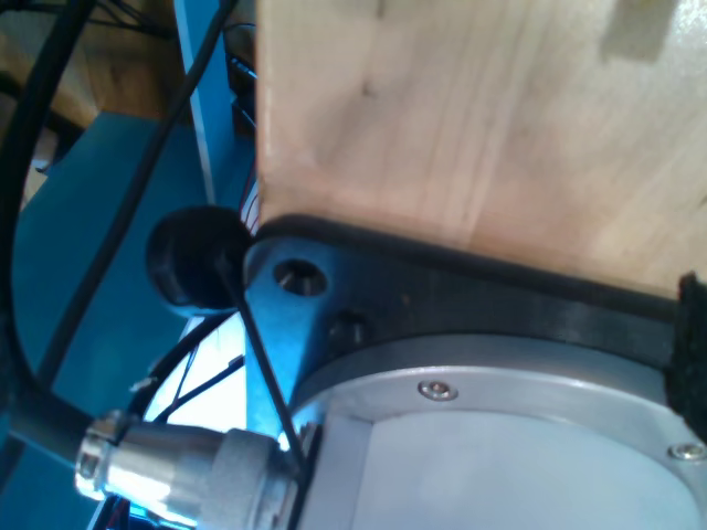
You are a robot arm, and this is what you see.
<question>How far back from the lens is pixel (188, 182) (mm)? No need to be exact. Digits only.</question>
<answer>1182</answer>
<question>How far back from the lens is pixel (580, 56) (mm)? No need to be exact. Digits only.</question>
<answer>93</answer>
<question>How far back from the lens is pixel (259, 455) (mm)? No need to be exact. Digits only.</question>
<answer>149</answer>
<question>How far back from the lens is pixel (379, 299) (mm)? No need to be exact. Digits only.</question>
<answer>134</answer>
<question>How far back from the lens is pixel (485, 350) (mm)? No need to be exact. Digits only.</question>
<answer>130</answer>
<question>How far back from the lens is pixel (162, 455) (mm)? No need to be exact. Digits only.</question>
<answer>150</answer>
